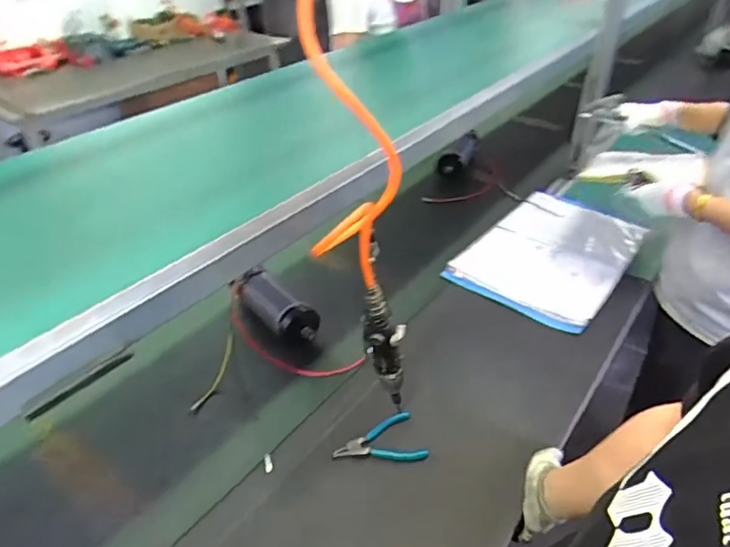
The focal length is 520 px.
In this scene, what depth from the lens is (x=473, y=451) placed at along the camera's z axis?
2.614ft

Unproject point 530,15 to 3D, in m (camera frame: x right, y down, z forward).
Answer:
(0.342, -0.533, 1.077)

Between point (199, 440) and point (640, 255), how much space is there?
965 mm

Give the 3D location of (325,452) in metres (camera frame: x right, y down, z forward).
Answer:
(-0.060, 0.271, 0.792)

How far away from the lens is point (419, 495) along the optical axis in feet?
2.435

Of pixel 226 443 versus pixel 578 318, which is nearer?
pixel 226 443

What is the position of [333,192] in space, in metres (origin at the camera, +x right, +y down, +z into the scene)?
(-0.040, -0.103, 0.662)

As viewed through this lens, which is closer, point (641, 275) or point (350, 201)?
point (350, 201)

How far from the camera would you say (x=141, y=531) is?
72.2 centimetres

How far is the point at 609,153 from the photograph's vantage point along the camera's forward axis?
1.076 metres

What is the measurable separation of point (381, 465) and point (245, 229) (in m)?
0.422

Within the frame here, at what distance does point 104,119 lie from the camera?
2076 mm

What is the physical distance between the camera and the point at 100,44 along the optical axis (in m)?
2.201

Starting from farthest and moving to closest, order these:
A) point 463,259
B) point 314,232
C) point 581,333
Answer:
point 463,259, point 581,333, point 314,232

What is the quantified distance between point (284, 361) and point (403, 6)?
3.110 feet

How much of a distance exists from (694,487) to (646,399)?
836 mm

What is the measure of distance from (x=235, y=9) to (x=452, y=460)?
2.292 meters

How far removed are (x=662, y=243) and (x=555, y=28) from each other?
515mm

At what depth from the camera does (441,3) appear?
1.408m

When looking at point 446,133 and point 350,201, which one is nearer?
point 350,201

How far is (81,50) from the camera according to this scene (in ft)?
7.681

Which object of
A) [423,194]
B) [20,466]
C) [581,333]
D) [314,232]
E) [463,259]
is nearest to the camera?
[314,232]

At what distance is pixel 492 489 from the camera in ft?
2.417
